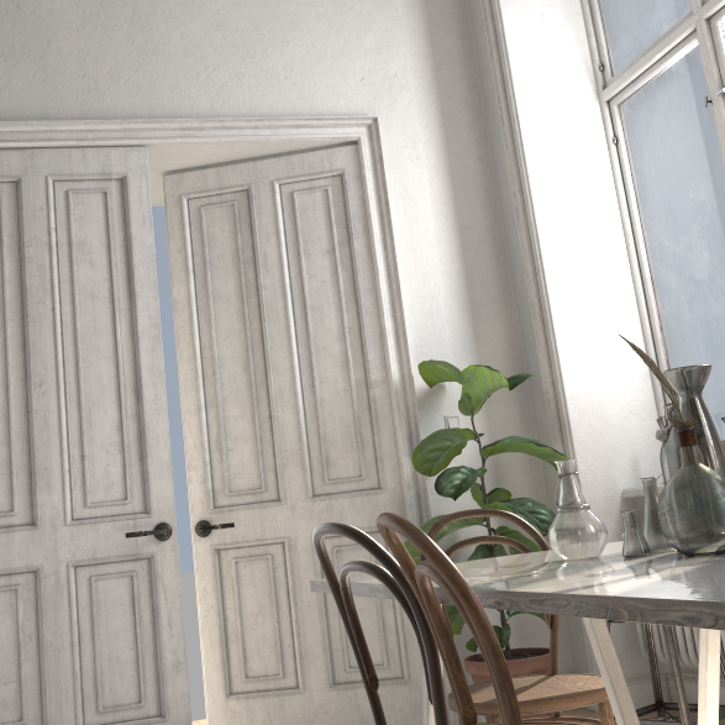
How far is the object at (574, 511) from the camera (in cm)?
247.8
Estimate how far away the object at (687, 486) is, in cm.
227.0
